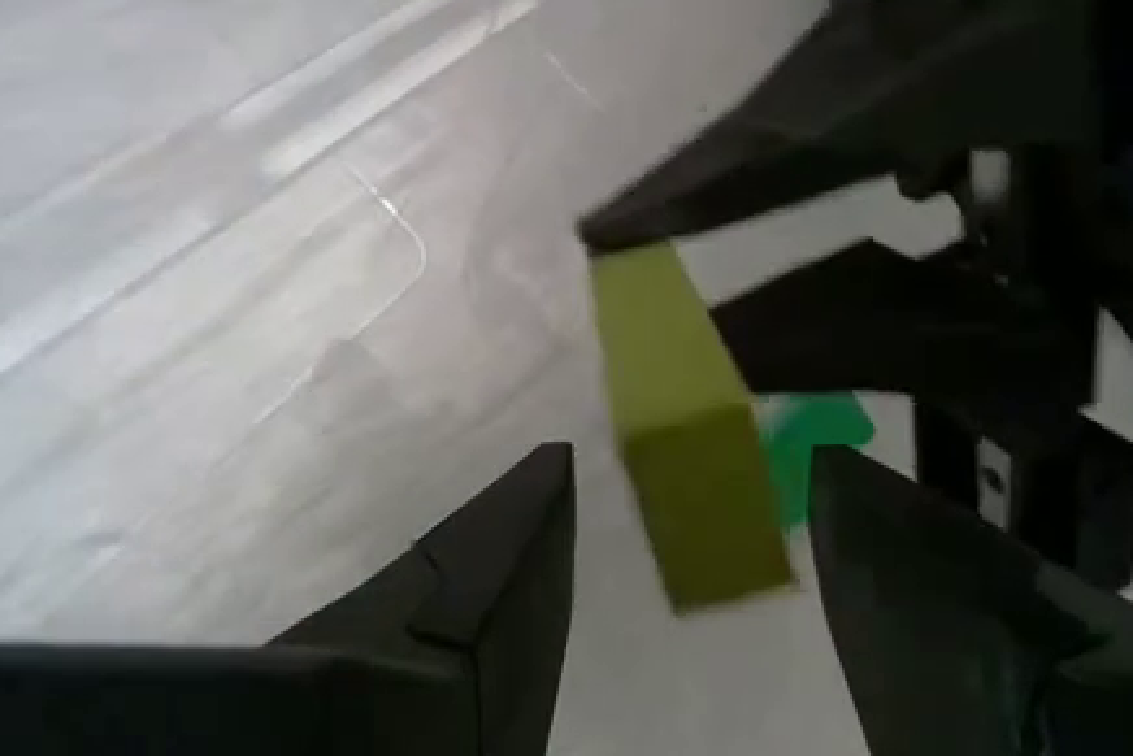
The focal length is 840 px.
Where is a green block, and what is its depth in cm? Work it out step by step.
Position in the image: (689, 445)
Opposite edges: (619, 440), (748, 409)
Apparent size = √((748 − 619)² + (440 − 409)²) = 133 px
Physical size ≈ 1.5 cm
Distance from the camera = focal length × physical size / apparent size = 840 × 1.5 / 133 = 9.5 cm
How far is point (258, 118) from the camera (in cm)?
25.9
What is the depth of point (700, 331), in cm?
11.1
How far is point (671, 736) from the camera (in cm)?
26.2
